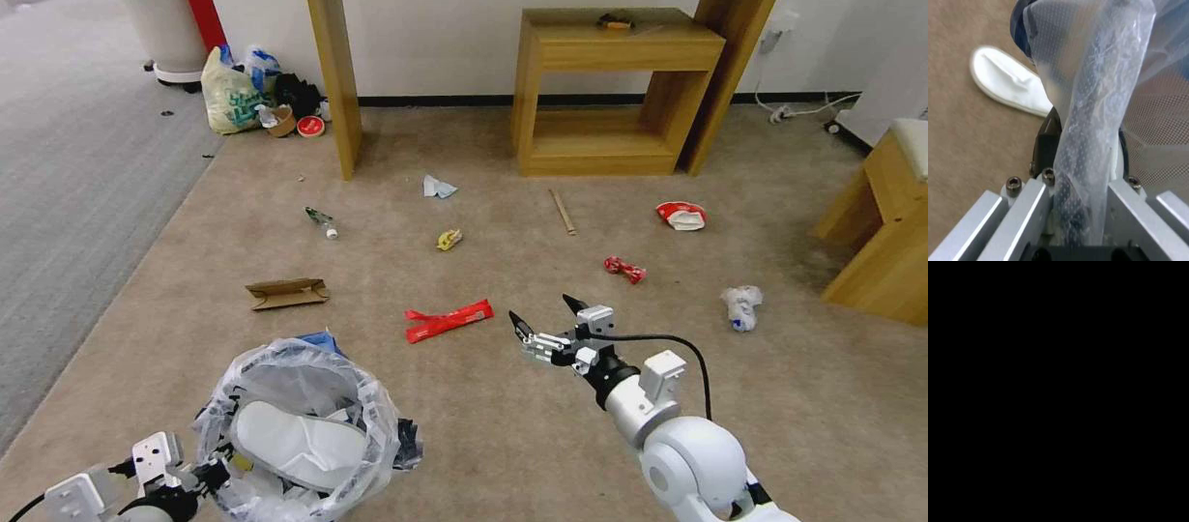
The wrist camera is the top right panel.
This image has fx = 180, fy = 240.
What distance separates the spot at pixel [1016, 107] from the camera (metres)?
It's roughly 0.447 m from the lens.
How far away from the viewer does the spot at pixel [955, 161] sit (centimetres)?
About 37.1 cm.
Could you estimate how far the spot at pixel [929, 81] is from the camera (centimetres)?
Roughly 39.6 cm.
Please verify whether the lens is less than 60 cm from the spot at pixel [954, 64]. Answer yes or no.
Yes.
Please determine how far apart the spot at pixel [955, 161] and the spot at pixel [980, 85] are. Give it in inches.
About 5.8 in.
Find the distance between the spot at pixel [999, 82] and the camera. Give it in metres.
Estimated at 0.439 m.
